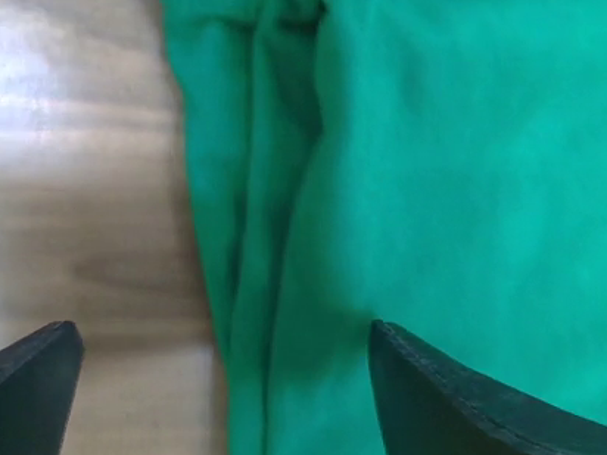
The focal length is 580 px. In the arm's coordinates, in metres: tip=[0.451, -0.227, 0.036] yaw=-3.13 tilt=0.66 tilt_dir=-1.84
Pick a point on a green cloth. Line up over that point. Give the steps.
Green cloth: pixel (450, 106)
Spot straight below the gripper: (217, 321)
Offset right in the picture ~ 0.054 m
Offset up in the picture ~ 0.056 m
Picture right, in the arm's axes = (cos(yaw), sin(yaw)) = (cos(-3.13), sin(-3.13)) = (-1.000, -0.012)
Picture up, in the arm's axes = (-sin(yaw), cos(yaw)) = (0.012, -1.000)
Move = offset right * picture right + offset up * picture up = 0.054 * (-1.000, -0.012) + 0.056 * (0.012, -1.000) = (-0.053, -0.057) m
Goal = tip + move = (0.451, -0.227) + (-0.053, -0.057) = (0.398, -0.284) m
Distance to move = sqrt((-0.053)**2 + (-0.057)**2) = 0.078 m
Already lined up (within 0.02 m)? 0.078 >= 0.02, so no
